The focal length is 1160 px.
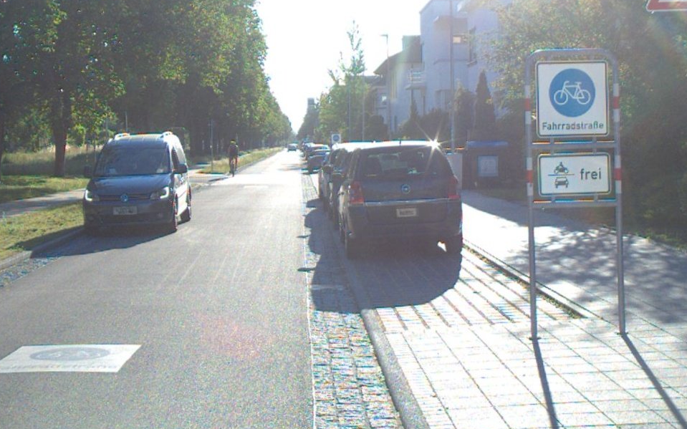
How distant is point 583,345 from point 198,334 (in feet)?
10.8

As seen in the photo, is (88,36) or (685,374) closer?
(685,374)

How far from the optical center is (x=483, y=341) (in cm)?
947

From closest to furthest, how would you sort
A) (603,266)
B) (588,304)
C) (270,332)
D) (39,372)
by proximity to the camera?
(39,372)
(270,332)
(588,304)
(603,266)

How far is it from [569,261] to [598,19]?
398 inches

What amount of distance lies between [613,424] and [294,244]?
41.5 ft

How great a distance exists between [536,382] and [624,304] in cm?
349

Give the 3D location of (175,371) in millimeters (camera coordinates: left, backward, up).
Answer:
(1216, -8387, -1080)

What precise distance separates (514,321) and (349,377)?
8.59 ft

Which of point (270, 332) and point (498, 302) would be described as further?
point (498, 302)

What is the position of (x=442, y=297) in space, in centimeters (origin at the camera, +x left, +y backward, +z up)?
(-105, -1241, -84)

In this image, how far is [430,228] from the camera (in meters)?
16.5

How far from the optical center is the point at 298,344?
962 centimetres

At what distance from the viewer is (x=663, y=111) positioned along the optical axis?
1923cm

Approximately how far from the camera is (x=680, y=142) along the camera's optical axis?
2210 centimetres

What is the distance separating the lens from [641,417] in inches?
263

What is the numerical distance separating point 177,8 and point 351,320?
35873 millimetres

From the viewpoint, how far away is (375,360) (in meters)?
9.02

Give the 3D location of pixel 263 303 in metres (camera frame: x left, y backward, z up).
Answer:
(0.86, -12.44, -0.90)

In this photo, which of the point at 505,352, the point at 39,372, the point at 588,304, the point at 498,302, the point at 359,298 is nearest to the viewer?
the point at 39,372

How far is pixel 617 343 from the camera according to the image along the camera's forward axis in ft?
29.9

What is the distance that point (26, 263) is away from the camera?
17.1 m

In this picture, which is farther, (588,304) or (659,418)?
(588,304)
